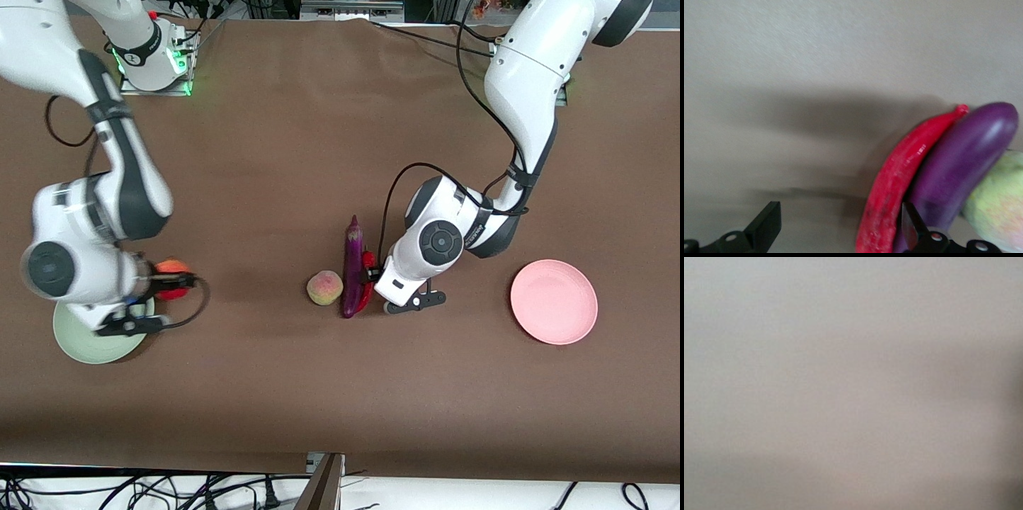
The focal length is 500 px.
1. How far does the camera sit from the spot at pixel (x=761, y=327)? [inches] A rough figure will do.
11 in
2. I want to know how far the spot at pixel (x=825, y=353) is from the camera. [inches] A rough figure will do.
11 in
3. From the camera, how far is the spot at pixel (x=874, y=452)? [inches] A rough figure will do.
11 in
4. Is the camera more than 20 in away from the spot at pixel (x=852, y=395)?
nope
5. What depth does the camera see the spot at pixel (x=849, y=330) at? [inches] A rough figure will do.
10 in
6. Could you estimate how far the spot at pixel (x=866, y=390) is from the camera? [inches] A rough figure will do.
11 in
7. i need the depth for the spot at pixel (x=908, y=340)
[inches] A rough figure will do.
10 in
